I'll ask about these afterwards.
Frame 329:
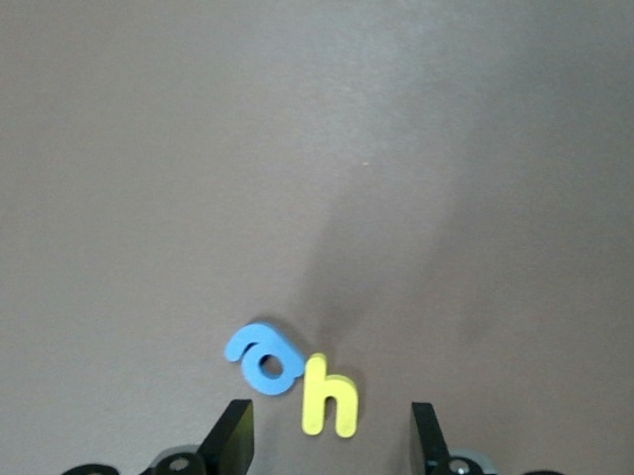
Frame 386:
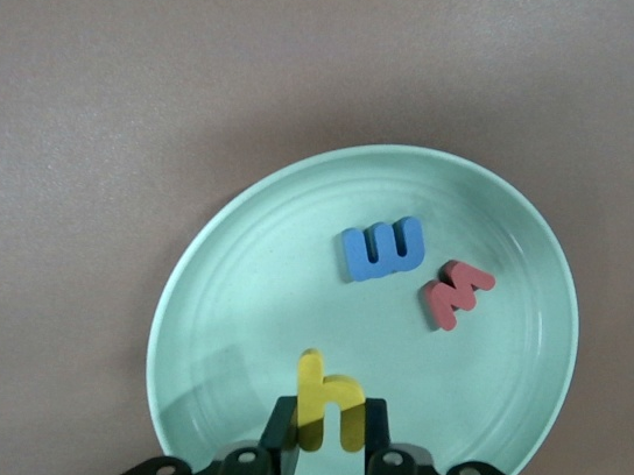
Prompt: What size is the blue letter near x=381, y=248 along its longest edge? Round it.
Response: Approx. 4 cm.

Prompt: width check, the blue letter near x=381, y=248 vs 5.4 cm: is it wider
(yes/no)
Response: No.

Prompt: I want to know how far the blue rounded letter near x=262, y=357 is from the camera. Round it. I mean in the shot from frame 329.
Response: Approx. 19 cm.

